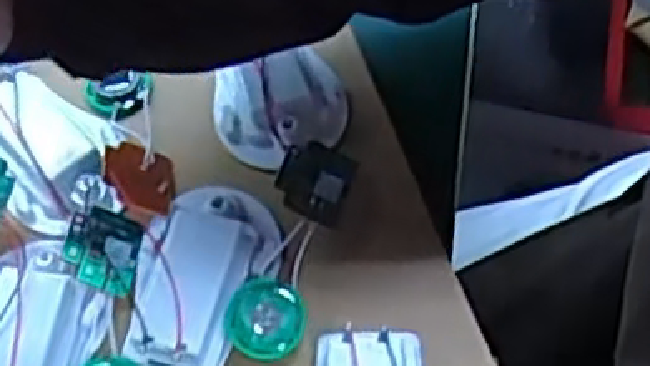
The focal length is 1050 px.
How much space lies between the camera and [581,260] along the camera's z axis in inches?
22.09

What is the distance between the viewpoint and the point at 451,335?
38.3 cm

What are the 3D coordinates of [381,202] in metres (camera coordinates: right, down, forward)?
(0.022, 0.007, 0.411)

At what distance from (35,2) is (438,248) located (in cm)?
17.7

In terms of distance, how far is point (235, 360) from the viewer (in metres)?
0.379

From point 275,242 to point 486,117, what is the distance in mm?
600

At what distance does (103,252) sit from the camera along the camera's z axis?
397 millimetres

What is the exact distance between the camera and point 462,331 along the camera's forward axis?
38.3 cm

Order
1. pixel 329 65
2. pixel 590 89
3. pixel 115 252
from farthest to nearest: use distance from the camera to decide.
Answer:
pixel 590 89 → pixel 329 65 → pixel 115 252

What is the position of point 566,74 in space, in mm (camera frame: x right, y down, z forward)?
(212, -96, 930)

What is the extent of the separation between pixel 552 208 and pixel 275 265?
0.252 metres

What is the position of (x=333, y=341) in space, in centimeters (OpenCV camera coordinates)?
(0.3, 5.6, 37.4)

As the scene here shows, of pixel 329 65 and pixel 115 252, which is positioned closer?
pixel 115 252

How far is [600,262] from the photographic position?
1.808 ft

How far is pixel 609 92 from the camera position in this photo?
3.060ft

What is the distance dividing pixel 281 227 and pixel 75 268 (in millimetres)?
79

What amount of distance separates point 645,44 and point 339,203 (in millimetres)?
689

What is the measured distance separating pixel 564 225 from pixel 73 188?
0.942 feet

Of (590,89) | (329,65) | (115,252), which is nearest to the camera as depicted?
(115,252)

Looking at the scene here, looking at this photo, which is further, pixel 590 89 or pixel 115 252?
pixel 590 89

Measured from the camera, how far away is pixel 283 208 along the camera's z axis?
15.83 inches

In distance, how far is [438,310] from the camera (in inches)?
15.26
